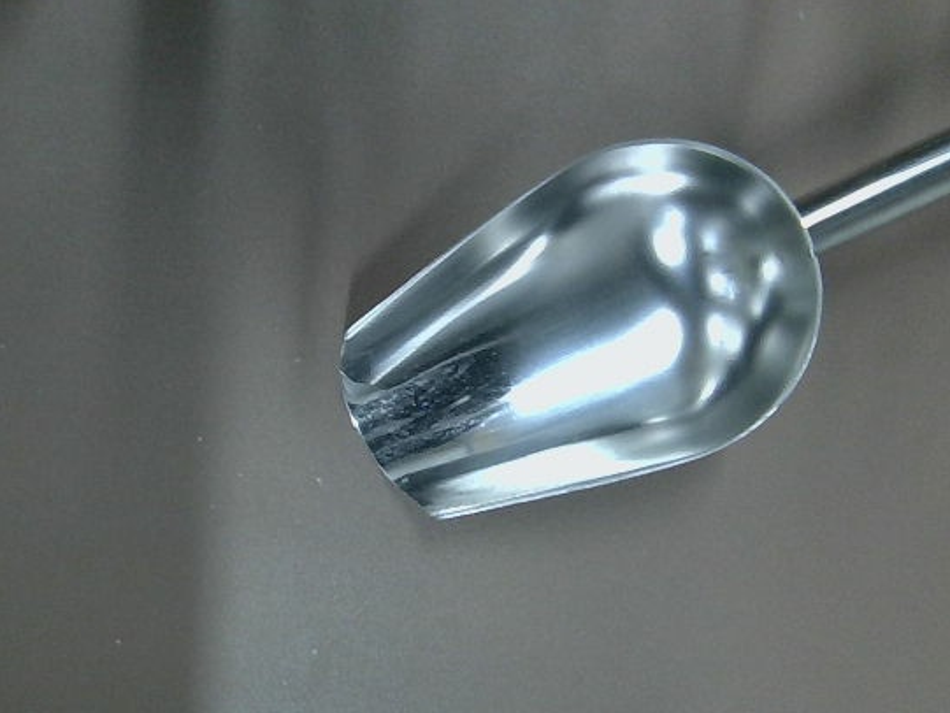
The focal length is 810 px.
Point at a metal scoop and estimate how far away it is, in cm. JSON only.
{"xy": [626, 320], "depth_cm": 25.4}
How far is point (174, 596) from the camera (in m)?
0.285
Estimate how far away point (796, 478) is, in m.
0.287
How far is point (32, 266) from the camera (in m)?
0.267
